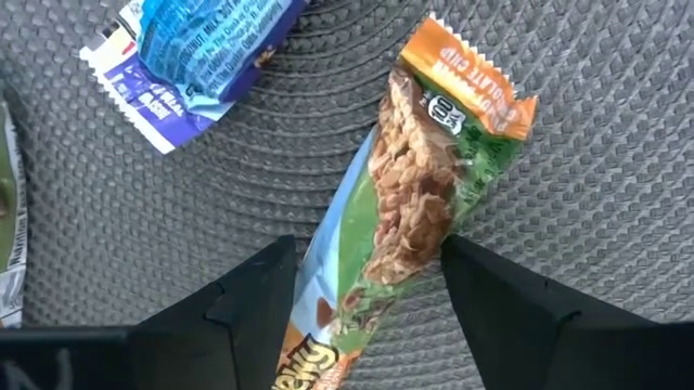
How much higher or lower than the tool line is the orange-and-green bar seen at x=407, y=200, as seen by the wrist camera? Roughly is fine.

Seen from the wrist camera, the orange-and-green bar seen at x=407, y=200 sits off the gripper axis vertically, at 2 cm up.

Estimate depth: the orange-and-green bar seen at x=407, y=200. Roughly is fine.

The range from the camera to the orange-and-green bar seen at x=407, y=200 is 9 cm.

